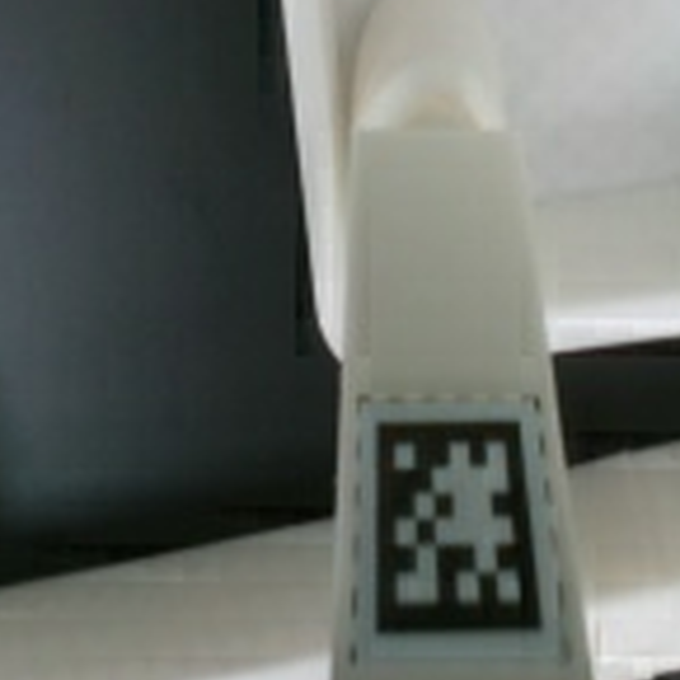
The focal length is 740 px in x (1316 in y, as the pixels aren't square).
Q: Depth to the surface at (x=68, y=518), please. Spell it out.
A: two hundred twenty-nine millimetres
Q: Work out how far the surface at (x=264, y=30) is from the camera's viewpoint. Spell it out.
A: one hundred seventy-four millimetres
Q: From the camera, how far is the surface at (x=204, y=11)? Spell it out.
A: one hundred seventy-three millimetres
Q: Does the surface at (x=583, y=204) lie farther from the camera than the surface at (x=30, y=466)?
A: no
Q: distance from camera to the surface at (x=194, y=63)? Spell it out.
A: one hundred seventy-eight millimetres
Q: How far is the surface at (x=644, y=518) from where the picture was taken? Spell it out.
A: one hundred ninety-eight millimetres
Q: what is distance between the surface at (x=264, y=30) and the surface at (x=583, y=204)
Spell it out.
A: eighty-one millimetres
